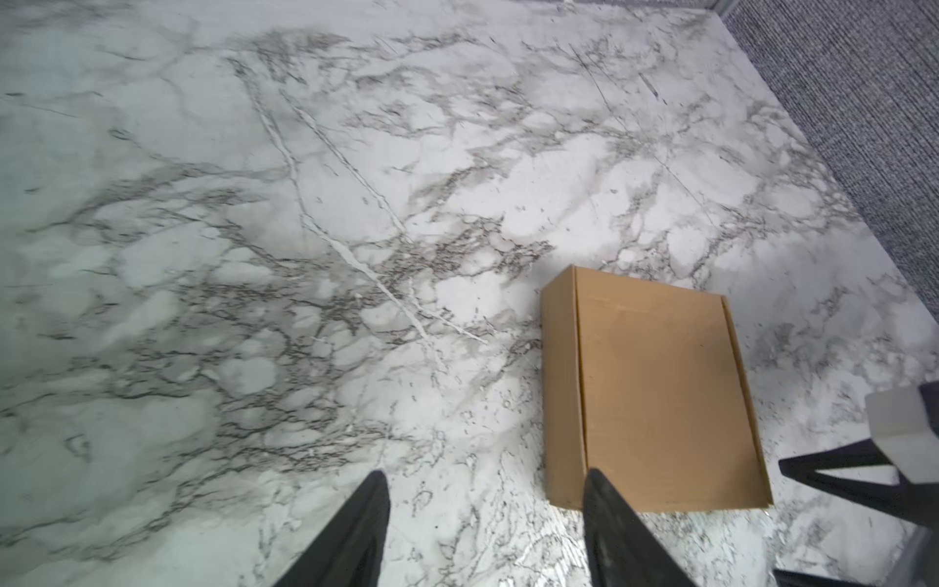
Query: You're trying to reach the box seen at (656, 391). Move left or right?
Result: Right
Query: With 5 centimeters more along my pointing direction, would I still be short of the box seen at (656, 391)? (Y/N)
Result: Y
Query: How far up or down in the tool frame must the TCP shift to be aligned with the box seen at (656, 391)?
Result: 6.5 centimeters down
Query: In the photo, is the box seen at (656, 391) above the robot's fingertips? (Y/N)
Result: Y
